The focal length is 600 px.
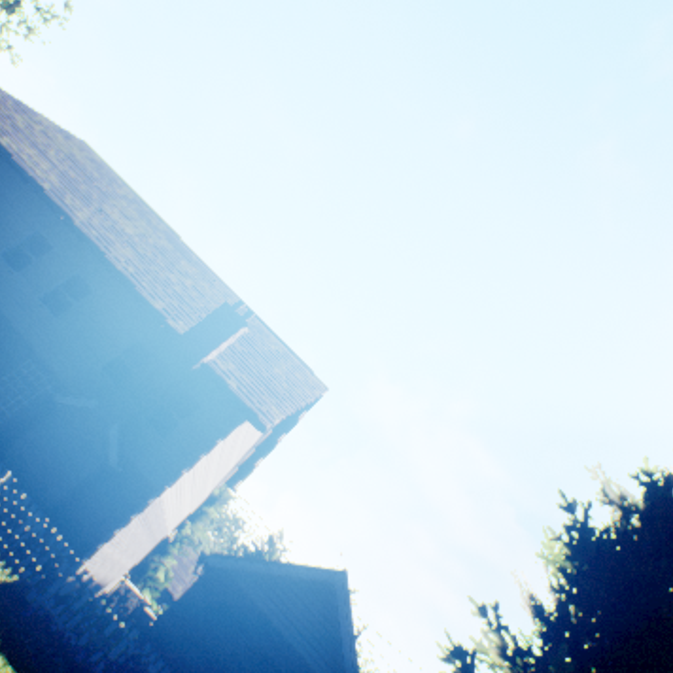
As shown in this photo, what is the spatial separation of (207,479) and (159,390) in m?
5.86

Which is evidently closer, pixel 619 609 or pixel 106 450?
pixel 619 609

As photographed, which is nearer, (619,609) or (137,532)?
(619,609)

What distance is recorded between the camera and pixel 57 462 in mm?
15686

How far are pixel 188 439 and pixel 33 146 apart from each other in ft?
41.9

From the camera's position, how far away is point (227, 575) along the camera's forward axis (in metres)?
16.2

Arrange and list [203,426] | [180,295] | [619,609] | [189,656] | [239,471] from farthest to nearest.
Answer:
[239,471], [180,295], [203,426], [189,656], [619,609]

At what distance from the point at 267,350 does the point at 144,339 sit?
561cm

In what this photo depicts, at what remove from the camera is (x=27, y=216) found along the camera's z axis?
743 inches

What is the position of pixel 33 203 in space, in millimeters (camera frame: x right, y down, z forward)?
(-10069, -4411, 19091)

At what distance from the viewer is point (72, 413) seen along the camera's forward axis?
1626cm

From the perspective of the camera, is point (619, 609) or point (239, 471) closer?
point (619, 609)

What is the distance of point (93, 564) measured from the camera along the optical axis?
16692 millimetres

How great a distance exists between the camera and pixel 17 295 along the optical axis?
1777cm

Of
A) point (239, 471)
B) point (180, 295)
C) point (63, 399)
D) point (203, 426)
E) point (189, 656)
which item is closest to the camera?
point (189, 656)

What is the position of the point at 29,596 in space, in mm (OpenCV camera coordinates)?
(-6484, 5422, 12341)

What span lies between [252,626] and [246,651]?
0.58m

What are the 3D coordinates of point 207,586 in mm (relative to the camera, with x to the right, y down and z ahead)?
(-3511, 6599, 15958)

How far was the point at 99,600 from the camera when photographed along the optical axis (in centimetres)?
1264

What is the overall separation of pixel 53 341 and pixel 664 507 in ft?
53.0

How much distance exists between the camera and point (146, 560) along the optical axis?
129 ft

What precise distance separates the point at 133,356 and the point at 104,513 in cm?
472

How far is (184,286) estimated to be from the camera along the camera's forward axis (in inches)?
849
